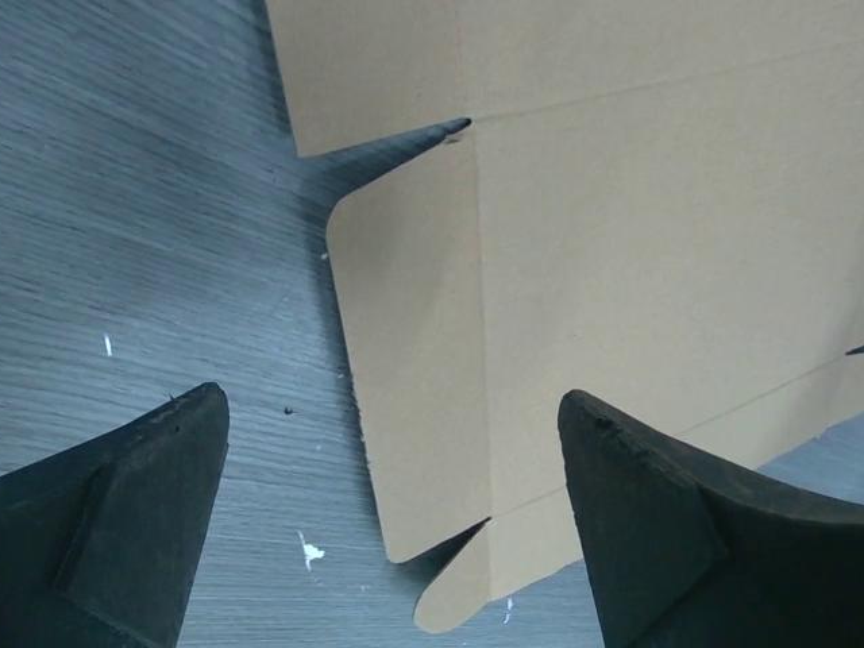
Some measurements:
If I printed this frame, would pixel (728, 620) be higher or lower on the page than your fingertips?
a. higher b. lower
b. lower
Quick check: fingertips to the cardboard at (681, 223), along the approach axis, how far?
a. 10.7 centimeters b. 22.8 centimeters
a. 10.7 centimeters
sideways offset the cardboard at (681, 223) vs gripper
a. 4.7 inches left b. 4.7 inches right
b. 4.7 inches right
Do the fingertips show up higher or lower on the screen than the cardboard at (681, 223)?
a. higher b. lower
b. lower
